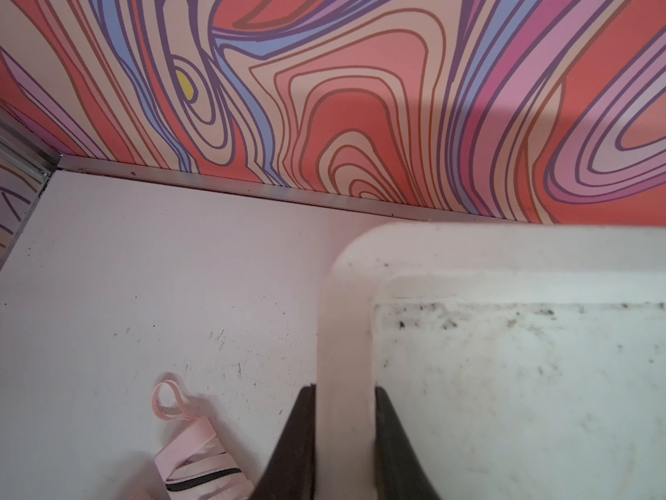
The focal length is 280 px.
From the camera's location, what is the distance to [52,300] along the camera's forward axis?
34.0 cm

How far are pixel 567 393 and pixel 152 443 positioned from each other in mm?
364

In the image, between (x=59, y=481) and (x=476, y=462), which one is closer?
(x=476, y=462)

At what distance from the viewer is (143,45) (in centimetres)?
26.2

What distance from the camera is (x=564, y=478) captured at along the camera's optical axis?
9.4 centimetres

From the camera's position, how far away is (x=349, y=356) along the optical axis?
7.4cm

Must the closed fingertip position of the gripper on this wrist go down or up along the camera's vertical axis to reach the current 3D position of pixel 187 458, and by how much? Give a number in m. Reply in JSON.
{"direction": "down", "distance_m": 0.138}

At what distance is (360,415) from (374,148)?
0.312 metres

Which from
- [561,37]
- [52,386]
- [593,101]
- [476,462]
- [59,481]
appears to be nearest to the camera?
[476,462]

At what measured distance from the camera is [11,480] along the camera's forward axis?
0.928 feet

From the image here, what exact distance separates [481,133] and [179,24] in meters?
0.307

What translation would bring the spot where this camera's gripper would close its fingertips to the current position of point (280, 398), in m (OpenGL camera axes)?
(-0.061, -0.105, -0.219)

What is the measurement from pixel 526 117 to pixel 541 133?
31 millimetres

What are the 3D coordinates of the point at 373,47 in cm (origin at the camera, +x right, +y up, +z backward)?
(3.5, 16.4, -23.9)

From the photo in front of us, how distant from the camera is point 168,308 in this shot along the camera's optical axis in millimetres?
342

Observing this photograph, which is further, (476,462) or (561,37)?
(561,37)

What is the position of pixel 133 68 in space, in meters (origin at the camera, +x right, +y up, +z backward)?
(-0.201, 0.171, -0.284)

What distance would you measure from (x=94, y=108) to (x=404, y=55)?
0.362m

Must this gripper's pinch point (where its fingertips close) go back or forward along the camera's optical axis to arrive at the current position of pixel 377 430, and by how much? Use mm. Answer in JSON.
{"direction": "back", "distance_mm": 22}

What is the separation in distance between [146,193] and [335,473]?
43.0 cm

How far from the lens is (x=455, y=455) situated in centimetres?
9.4

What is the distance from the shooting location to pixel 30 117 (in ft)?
1.207

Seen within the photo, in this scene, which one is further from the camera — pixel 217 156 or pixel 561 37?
pixel 217 156

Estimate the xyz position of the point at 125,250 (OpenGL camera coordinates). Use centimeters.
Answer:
(-26.5, 0.0, -36.4)

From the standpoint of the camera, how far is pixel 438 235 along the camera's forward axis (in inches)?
3.11

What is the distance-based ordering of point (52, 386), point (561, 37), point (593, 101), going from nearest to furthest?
point (561, 37)
point (593, 101)
point (52, 386)

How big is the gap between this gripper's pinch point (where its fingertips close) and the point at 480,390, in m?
0.051
